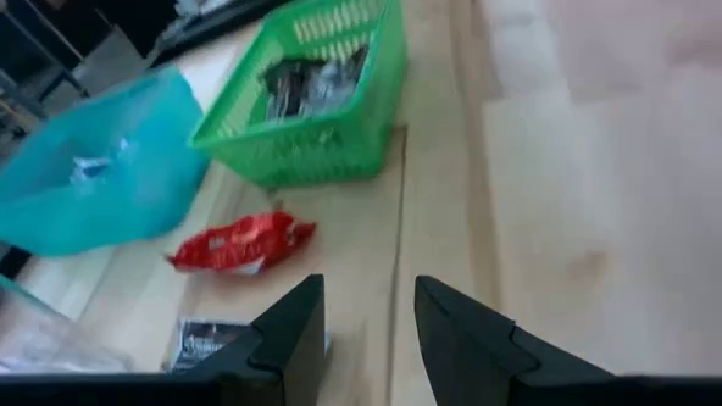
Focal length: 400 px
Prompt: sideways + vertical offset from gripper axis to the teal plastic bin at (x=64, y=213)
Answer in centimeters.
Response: left by 20.1 / down by 3.2

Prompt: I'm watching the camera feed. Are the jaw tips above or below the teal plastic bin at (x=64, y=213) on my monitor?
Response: below

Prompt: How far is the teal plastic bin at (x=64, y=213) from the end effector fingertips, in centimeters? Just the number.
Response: 26.0

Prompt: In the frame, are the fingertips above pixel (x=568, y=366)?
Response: yes

